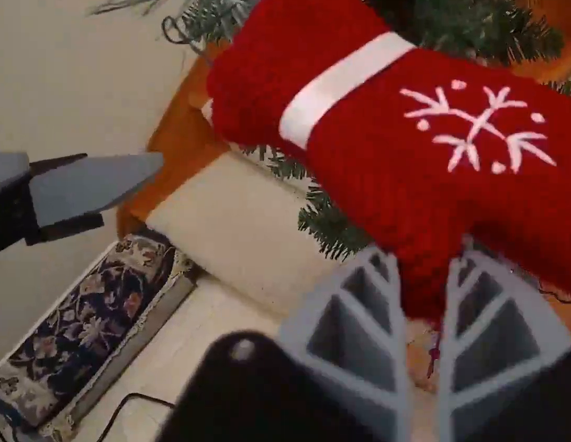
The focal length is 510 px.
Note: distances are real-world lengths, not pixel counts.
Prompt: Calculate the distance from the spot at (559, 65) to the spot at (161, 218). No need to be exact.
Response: Roughly 133 centimetres

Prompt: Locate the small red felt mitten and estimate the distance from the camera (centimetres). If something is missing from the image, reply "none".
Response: (436, 148), 10 centimetres

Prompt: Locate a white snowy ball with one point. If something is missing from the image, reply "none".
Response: none

